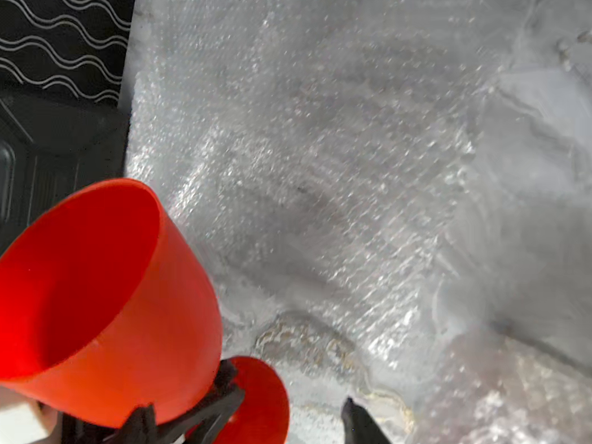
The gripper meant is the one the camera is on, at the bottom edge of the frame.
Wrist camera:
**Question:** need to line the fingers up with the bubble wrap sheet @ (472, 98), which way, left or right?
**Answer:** right

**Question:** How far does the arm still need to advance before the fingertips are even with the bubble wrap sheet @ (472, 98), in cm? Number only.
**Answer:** 18.5

